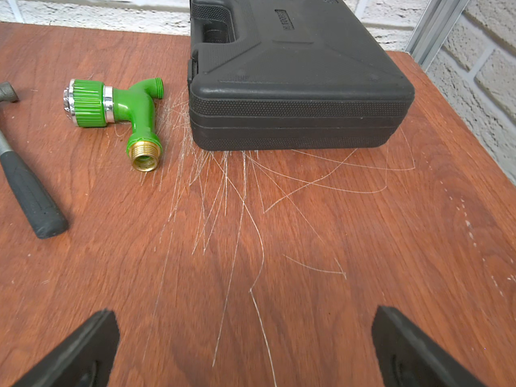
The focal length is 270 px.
The remaining forward travel before the fingers are even with the hammer at <48, 223> is 79 mm.
To line the gripper up with the hammer at <48, 223>, it needs to move 131 mm to the left.
